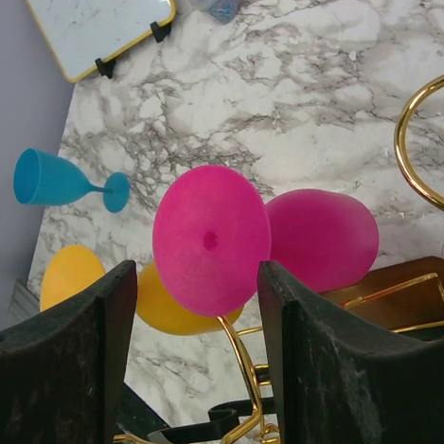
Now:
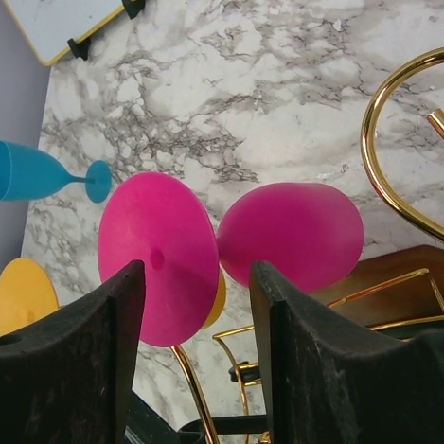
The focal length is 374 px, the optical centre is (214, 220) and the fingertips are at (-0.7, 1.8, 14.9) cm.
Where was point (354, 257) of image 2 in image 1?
[369, 262]
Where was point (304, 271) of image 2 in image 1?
[323, 271]
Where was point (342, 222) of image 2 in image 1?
[362, 228]
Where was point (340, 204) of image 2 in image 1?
[360, 211]
